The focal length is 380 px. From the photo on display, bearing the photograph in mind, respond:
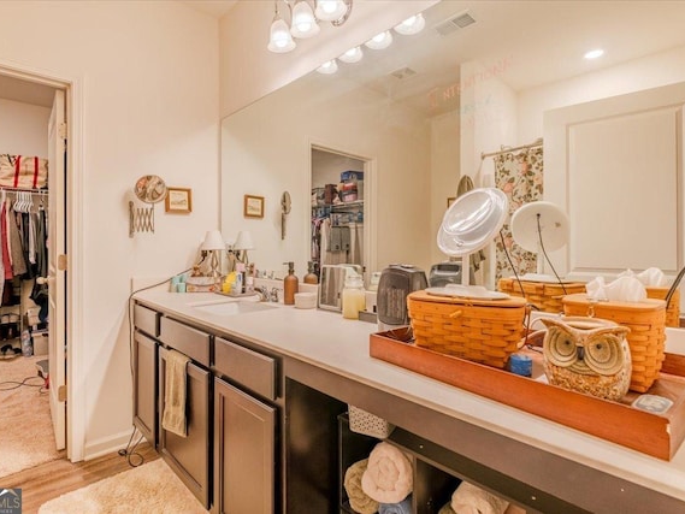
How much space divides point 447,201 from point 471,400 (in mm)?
898

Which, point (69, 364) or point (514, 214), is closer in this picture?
point (514, 214)

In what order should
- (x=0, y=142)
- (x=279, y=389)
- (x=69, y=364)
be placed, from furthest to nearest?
(x=0, y=142) → (x=69, y=364) → (x=279, y=389)

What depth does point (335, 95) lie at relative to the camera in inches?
80.2

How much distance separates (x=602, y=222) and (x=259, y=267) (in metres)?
1.92

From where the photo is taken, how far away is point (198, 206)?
2.64 metres

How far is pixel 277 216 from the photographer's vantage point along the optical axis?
2.39 m

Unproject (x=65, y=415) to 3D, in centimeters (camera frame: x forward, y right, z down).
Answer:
(219, -164, 94)

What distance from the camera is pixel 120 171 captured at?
229cm

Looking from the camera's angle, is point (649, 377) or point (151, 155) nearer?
point (649, 377)

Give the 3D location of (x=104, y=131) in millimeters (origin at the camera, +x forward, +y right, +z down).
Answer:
(2228, -1429, -749)

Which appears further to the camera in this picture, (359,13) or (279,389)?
(359,13)

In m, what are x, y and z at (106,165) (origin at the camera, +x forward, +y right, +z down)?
(2.24, -1.42, -0.55)

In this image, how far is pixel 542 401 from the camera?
711mm

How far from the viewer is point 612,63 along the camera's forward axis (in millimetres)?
1120

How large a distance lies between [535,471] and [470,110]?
1.23 m

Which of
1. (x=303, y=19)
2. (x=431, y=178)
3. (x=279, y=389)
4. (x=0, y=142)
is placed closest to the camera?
(x=279, y=389)

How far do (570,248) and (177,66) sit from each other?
2584 mm

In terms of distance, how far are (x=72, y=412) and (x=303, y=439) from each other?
1.72 m

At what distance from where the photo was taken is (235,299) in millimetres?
2311

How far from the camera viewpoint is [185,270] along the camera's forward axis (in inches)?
102

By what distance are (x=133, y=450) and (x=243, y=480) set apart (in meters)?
1.38

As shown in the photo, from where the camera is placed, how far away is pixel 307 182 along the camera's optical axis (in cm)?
219
